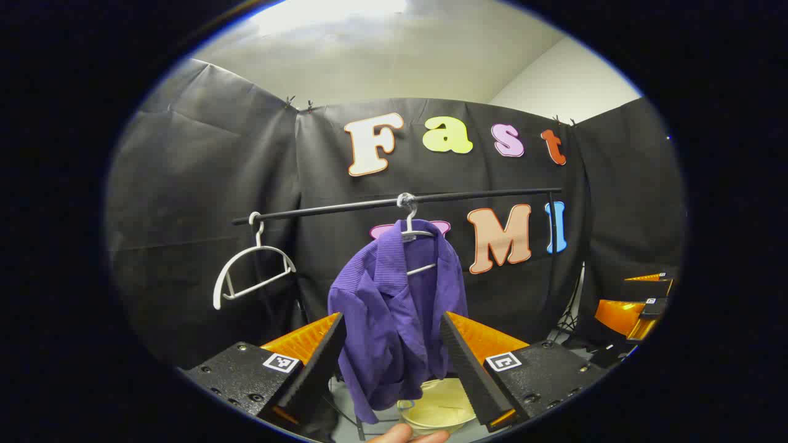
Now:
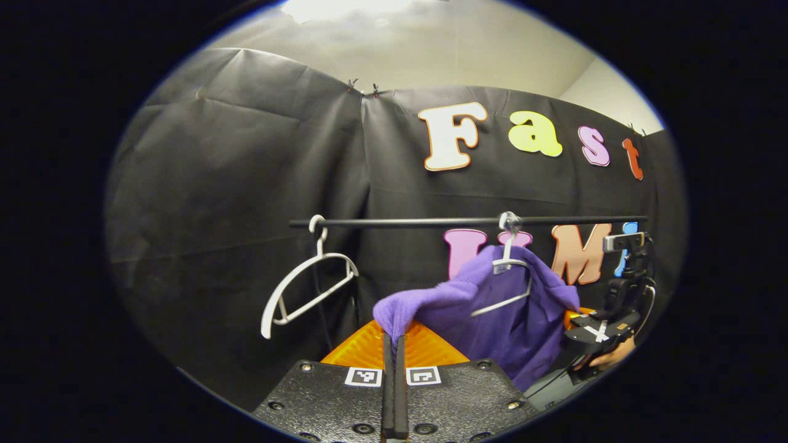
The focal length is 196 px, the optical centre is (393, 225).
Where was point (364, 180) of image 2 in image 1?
[296, 189]
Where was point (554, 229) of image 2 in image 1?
[469, 214]
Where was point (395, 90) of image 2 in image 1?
[327, 106]
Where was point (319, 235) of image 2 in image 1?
[258, 228]
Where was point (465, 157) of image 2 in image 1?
[383, 162]
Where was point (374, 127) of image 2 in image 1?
[306, 140]
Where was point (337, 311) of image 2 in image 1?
[285, 310]
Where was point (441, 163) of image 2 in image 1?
[362, 169]
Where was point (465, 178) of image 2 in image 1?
[383, 180]
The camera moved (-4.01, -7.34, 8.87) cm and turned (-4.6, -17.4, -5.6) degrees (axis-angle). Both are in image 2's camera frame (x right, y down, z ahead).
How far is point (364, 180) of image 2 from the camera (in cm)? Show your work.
Match in image 1: (296, 189)
Lens distortion: too large to triangulate
Estimated depth ~ 72.4 cm
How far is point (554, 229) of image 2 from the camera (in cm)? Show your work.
Match in image 1: (469, 214)
Lens distortion: too large to triangulate
Estimated depth ~ 49.5 cm
